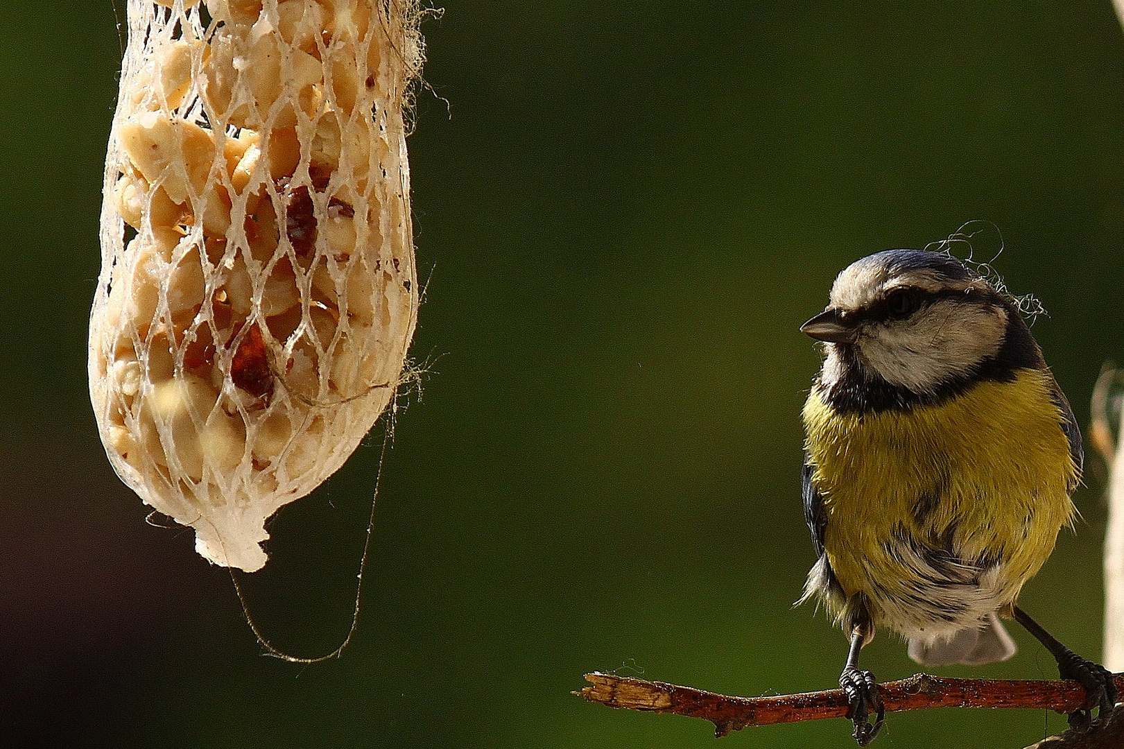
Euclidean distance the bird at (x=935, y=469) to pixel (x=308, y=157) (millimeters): 136
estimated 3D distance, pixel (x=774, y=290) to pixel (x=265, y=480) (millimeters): 236
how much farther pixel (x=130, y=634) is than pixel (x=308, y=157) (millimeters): 150
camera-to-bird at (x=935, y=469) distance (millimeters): 324
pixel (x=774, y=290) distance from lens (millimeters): 486
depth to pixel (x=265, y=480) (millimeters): 284
